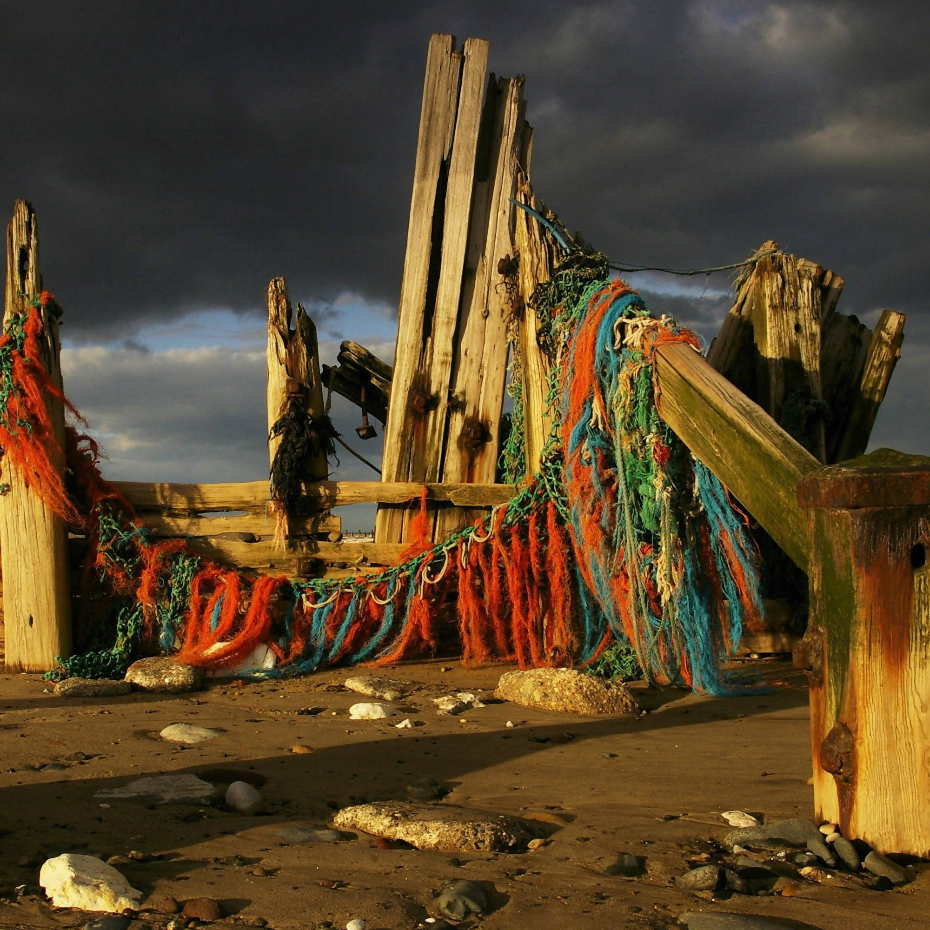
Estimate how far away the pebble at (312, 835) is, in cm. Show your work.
Edges: (275, 836), (341, 833)
True size ≈ 20.2 cm
Size in the image = √((341 − 275)² + (836 − 833)²) = 66 px
Focal length ≈ 1050 px
Depth = focal length × true size / size in the image = 1050 × 20.2 / 66 = 321.4 cm
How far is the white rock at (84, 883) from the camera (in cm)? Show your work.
Edges: (39, 879), (141, 892)
True size ≈ 25.8 cm
Size in the image = √((141 − 39)² + (892 − 879)²) = 103 px
Depth = focal length × true size / size in the image = 1050 × 25.8 / 103 = 263.0 cm
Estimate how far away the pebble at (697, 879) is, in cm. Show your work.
Edges: (675, 881), (724, 875)
True size ≈ 13.2 cm
Size in the image = √((724 − 675)² + (881 − 875)²) = 49 px
Depth = focal length × true size / size in the image = 1050 × 13.2 / 49 = 282.9 cm
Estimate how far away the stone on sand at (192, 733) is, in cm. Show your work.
Edges: (160, 731), (217, 736)
True size ≈ 25.3 cm
Size in the image = √((217 − 160)² + (736 − 731)²) = 57 px
Depth = focal length × true size / size in the image = 1050 × 25.3 / 57 = 466.1 cm
